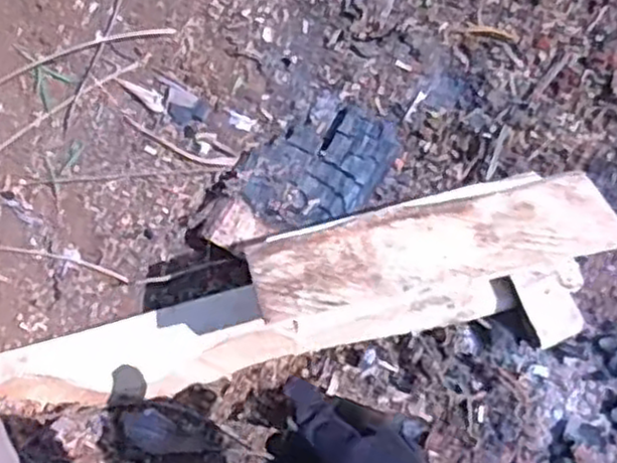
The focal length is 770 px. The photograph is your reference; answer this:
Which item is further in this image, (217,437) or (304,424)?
(217,437)

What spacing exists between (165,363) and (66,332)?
117 millimetres

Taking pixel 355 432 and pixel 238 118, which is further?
pixel 238 118

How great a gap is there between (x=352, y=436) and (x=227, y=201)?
36.7 cm

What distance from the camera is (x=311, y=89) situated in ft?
2.734

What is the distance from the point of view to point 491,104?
838 mm

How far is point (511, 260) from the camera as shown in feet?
2.133

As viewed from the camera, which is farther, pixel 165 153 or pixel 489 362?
pixel 165 153

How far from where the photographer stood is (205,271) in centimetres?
80.0

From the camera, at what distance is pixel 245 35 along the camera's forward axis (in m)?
0.828

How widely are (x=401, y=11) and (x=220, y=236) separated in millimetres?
321

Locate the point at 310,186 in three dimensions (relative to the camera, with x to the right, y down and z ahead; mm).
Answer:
(2, -47, 800)

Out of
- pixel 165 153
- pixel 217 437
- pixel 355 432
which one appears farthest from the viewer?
pixel 165 153

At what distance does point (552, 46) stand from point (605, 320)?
0.298 metres

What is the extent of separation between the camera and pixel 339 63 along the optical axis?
0.839 metres

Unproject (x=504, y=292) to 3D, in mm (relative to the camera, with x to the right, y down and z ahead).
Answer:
(198, 61, 777)

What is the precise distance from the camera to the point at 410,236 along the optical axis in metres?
0.666

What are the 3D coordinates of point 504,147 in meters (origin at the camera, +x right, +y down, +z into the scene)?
(0.211, -0.091, 0.832)

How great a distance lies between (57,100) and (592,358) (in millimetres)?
610

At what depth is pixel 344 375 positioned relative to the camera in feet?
2.497

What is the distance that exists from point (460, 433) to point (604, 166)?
31.7 cm

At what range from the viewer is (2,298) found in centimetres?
79.0

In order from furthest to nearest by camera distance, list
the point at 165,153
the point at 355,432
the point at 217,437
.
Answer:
the point at 165,153 > the point at 217,437 > the point at 355,432
